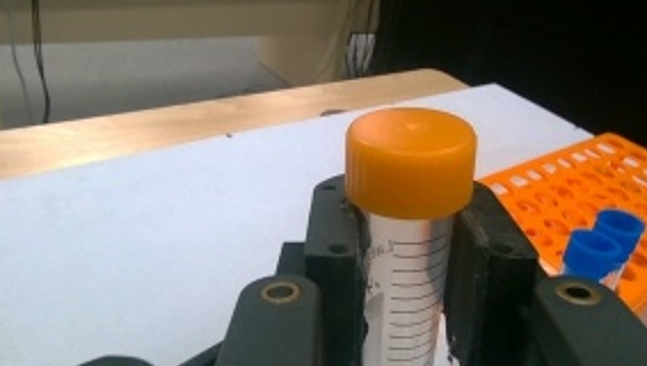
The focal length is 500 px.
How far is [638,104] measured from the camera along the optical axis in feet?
3.49

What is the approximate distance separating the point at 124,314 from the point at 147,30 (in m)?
1.43

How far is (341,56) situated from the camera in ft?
6.19

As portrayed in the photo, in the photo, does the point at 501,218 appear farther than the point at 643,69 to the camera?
No

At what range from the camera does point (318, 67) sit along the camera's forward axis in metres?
1.98

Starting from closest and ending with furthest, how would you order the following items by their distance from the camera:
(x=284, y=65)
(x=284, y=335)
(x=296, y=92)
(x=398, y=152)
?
1. (x=284, y=335)
2. (x=398, y=152)
3. (x=296, y=92)
4. (x=284, y=65)

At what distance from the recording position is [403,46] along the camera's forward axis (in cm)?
149.4

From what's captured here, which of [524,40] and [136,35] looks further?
[136,35]

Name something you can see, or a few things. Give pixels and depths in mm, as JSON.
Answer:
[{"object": "tube", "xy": [410, 280], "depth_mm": 93}]

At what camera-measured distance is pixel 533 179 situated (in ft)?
1.15

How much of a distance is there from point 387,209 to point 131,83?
203.6 cm

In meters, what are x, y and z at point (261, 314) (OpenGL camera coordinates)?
(-0.008, -0.018, -0.066)

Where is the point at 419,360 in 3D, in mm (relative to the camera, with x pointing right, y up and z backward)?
(20, -37, -101)

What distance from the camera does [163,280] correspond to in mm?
281

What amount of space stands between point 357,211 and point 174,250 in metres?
0.23

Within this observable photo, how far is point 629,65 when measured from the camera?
1.07 metres

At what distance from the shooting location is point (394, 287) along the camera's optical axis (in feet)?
0.31

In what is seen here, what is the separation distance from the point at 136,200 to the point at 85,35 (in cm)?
128.8
